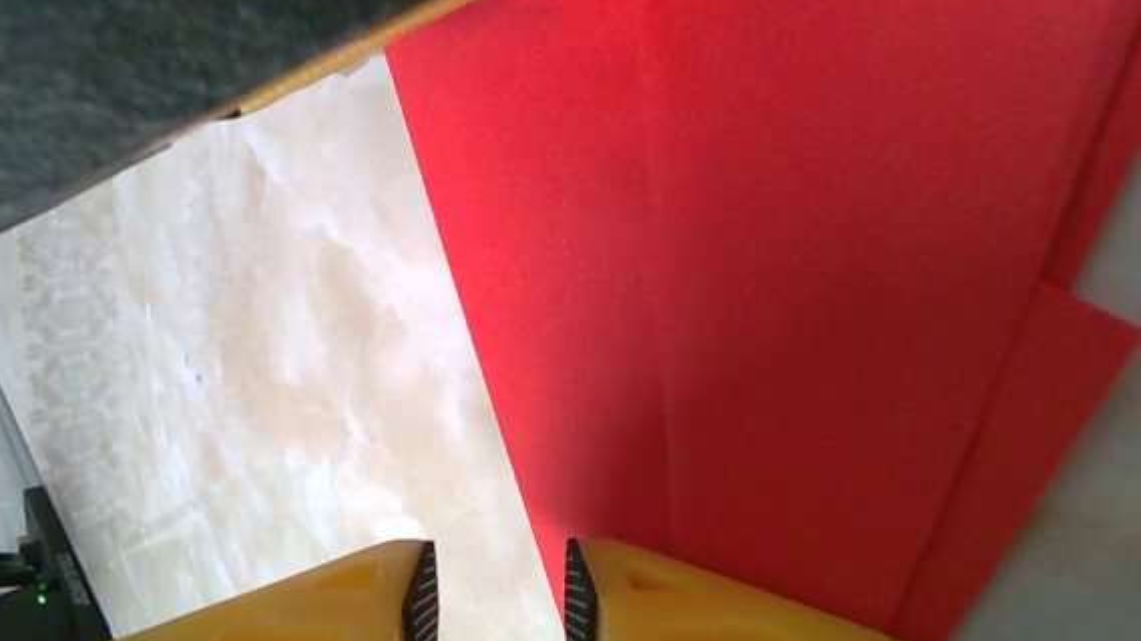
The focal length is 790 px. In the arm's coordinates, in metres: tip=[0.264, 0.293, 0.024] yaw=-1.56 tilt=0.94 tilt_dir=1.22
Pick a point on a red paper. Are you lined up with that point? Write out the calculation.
Red paper: pixel (1071, 352)
Where the gripper would land, going straight down: (582, 544)
Offset right in the image: about 0.049 m
Offset up in the image: about 0.035 m
Image right, in the arm's axes = (cos(yaw), sin(yaw)) = (cos(-1.56), sin(-1.56)) = (0.011, -1.000)
Image up, in the arm's axes = (-sin(yaw), cos(yaw)) = (1.000, 0.011)
Move = offset right * image right + offset up * image up = 0.049 * (0.011, -1.000) + 0.035 * (1.000, 0.011) = (0.036, -0.049) m
New position = tip + move = (0.264, 0.293) + (0.036, -0.049) = (0.300, 0.244) m
Distance to move = sqrt(0.036^2 + (-0.049)^2) = 0.061 m
Lined up (within 0.02 m)? 0.061 >= 0.02, so no
